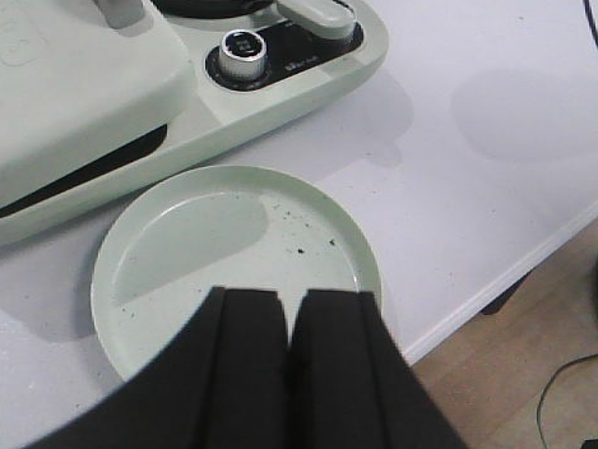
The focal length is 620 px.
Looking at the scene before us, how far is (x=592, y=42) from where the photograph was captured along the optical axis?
0.62 meters

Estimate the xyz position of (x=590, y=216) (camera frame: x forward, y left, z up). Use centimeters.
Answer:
(50.2, -23.2, 0.7)

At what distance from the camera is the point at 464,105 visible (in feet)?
1.79

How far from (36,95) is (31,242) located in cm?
11.6

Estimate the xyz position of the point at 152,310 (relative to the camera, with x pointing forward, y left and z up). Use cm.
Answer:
(39.7, 9.2, -5.4)

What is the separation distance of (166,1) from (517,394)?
1057 mm

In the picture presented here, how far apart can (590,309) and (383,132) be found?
104.2 cm

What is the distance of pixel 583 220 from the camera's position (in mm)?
498

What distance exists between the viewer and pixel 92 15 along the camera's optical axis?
368 millimetres

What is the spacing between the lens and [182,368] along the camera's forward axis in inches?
3.38

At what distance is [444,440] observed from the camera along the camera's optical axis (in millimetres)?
77

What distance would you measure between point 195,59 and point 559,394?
3.571ft

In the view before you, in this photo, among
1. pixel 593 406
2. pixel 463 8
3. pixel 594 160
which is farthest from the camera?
pixel 593 406

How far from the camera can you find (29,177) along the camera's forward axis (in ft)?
1.12

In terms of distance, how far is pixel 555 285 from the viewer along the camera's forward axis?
1.38m

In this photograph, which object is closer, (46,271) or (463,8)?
(46,271)

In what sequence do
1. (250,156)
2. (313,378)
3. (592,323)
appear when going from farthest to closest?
(592,323) → (250,156) → (313,378)

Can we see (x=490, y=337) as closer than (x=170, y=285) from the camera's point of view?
No

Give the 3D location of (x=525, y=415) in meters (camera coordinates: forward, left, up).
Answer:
(1.216, -0.429, -0.359)

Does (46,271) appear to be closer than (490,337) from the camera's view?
Yes

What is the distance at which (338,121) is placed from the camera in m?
0.51

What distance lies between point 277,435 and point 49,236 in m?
0.38

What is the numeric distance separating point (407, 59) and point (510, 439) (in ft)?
2.88
